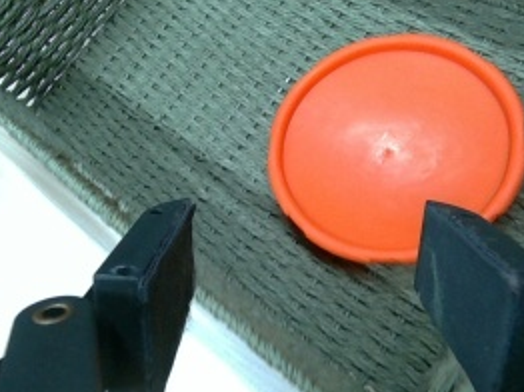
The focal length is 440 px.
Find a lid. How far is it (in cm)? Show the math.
Location: (397, 135)
Edges: (280, 205), (511, 86)
Size in the image = sqrt((511 - 280)^2 + (205 - 86)^2) = 260 px
True size ≈ 15.0 cm
Depth = focal length * true size / size in the image = 440 * 15.0 / 260 = 25.4 cm
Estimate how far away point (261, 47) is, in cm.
33.8
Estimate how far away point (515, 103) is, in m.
0.246
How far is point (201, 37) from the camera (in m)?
0.359
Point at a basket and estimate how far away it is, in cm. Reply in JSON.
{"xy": [133, 63], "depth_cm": 37.3}
